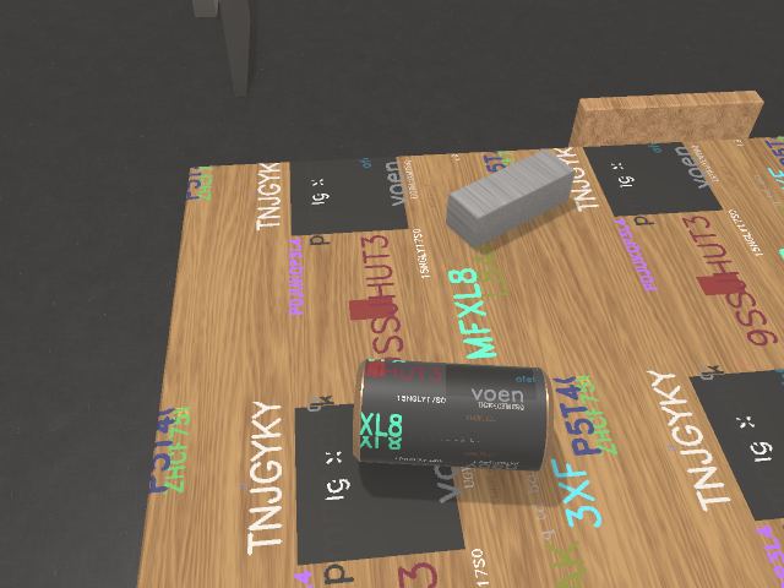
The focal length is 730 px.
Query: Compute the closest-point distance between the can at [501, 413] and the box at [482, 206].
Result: 15.5 cm.
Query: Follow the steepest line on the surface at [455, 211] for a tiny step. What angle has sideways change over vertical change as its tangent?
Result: 0 deg.
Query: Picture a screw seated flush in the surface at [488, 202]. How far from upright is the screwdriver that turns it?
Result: 0 deg.
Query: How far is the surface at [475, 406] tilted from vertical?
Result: 67 deg.
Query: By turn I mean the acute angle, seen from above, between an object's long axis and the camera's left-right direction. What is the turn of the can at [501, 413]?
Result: 3 deg.
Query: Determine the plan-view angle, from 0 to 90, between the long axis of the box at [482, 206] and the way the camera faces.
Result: 54 deg.
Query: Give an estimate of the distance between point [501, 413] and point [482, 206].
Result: 22.1 cm.
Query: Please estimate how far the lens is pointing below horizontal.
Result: 48 deg.
